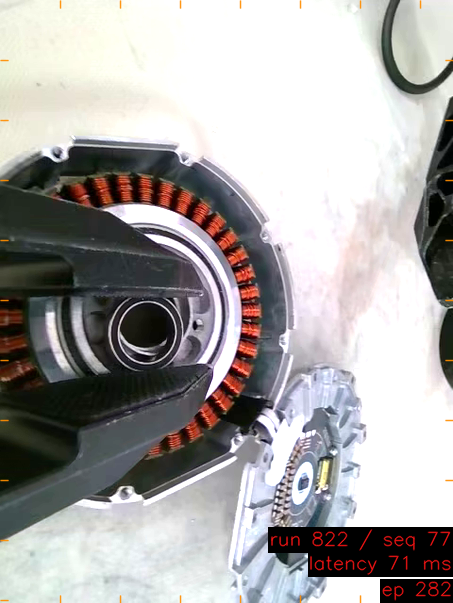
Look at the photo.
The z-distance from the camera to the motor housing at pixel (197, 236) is 0.102 metres.
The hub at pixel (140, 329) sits 0.097 metres from the camera.
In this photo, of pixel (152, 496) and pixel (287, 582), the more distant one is pixel (287, 582).
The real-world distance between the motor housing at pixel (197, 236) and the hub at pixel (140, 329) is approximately 0.029 metres.
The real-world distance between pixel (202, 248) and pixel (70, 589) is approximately 0.102 metres.
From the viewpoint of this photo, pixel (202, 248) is 0.103 metres away.
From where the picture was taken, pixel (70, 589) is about 0.103 metres away.
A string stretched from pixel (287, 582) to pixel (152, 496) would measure 0.075 metres.
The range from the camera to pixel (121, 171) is 0.097 metres.
